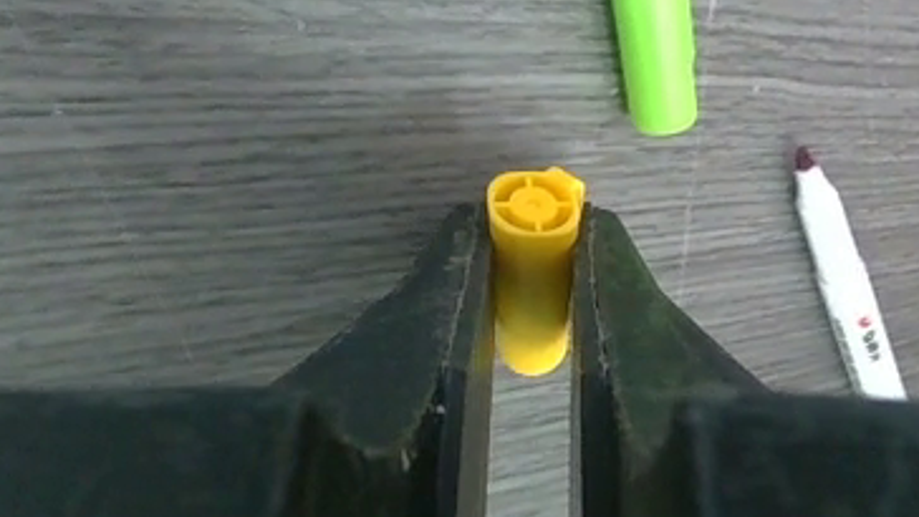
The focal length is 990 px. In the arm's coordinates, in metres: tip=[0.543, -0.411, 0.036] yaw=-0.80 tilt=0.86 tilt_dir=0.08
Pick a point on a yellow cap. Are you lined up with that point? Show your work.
Yellow cap: pixel (536, 301)
Where the gripper would land if it went straight down: (499, 215)
Offset right in the picture: about -0.008 m, after correcting for the viewing angle (in raw pixels, the point is right of the landing spot)
Offset up in the picture: about -0.005 m
Picture right, in the arm's axes = (cos(yaw), sin(yaw)) = (cos(-0.80), sin(-0.80)) = (0.697, -0.717)
Picture up, in the arm's axes = (-sin(yaw), cos(yaw)) = (0.717, 0.697)
Move = offset right * picture right + offset up * picture up = -0.008 * (0.697, -0.717) + (-0.005) * (0.717, 0.697) = (-0.009, 0.002) m
New position = tip + move = (0.543, -0.411) + (-0.009, 0.002) = (0.534, -0.409) m
Distance to move = sqrt((-0.009)^2 + 0.002^2) = 0.009 m
Lined up (within 0.02 m)? 0.009 < 0.02, so yes
